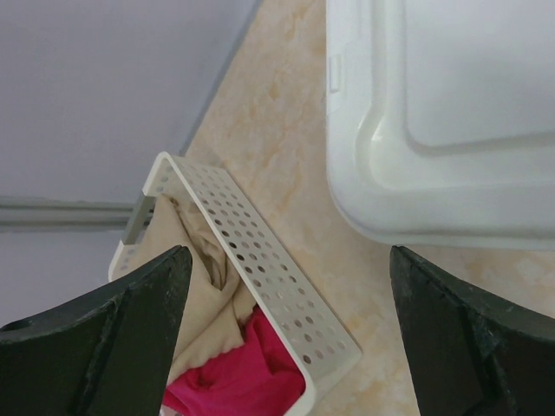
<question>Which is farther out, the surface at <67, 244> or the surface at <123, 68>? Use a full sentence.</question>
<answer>Checking the surface at <67, 244> against the surface at <123, 68>, the farther from the camera turns out to be the surface at <67, 244>.</answer>
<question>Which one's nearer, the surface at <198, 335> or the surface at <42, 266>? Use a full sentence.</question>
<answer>Comparing the surface at <198, 335> with the surface at <42, 266>, the nearer to the camera is the surface at <198, 335>.</answer>
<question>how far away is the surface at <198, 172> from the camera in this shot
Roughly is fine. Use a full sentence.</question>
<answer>The z-distance from the camera to the surface at <198, 172> is 412 millimetres.</answer>
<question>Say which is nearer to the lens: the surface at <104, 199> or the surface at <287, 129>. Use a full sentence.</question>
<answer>Of the surface at <287, 129> and the surface at <104, 199>, the one nearer the lens is the surface at <287, 129>.</answer>
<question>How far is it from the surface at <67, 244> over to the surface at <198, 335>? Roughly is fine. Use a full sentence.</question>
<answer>The distance separating the surface at <67, 244> and the surface at <198, 335> is roughly 289 millimetres.</answer>
